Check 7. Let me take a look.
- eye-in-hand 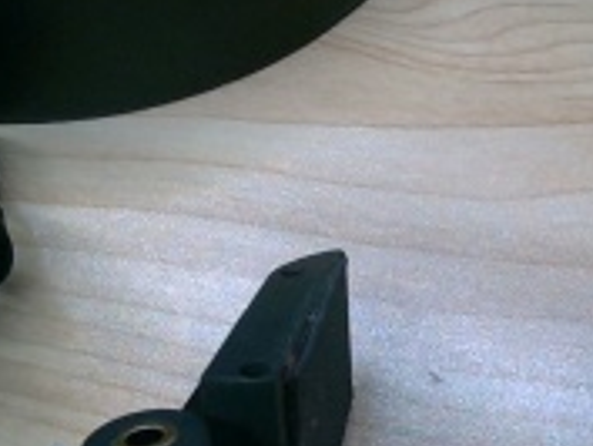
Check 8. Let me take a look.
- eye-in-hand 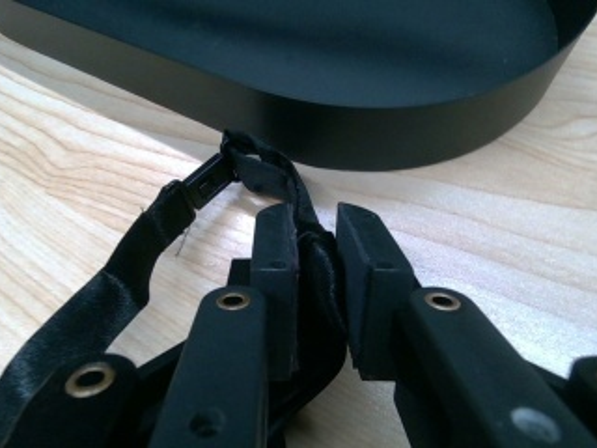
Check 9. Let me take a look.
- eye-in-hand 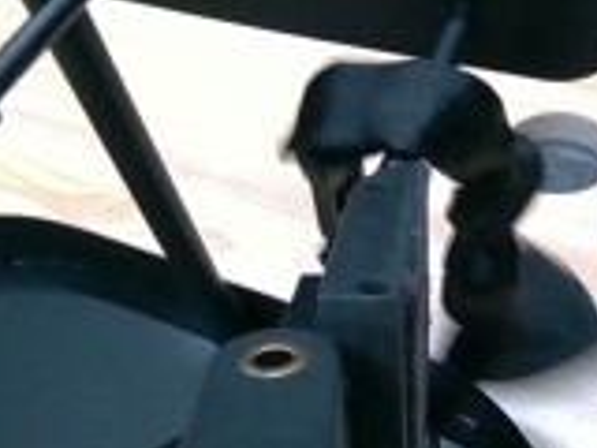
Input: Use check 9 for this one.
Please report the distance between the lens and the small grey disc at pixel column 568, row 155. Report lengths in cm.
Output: 33.9 cm
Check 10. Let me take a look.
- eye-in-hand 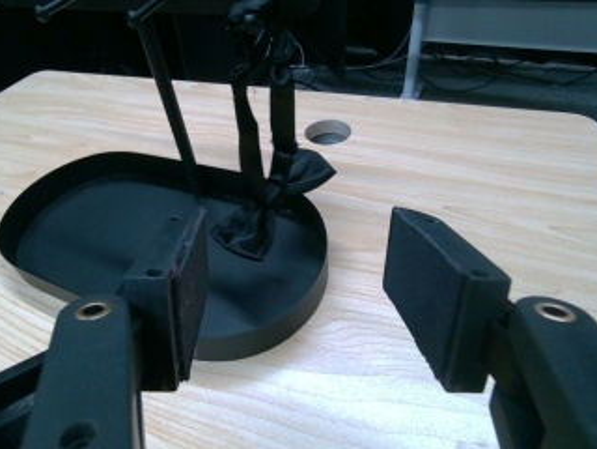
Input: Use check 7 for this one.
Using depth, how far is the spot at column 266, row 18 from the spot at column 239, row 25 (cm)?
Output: 0.5 cm
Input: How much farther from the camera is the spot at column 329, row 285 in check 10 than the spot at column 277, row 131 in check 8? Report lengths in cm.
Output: 17.3 cm
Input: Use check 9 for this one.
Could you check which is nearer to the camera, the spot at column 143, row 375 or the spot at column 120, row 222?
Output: The spot at column 143, row 375
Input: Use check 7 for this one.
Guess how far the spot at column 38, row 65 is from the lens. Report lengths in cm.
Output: 13.7 cm
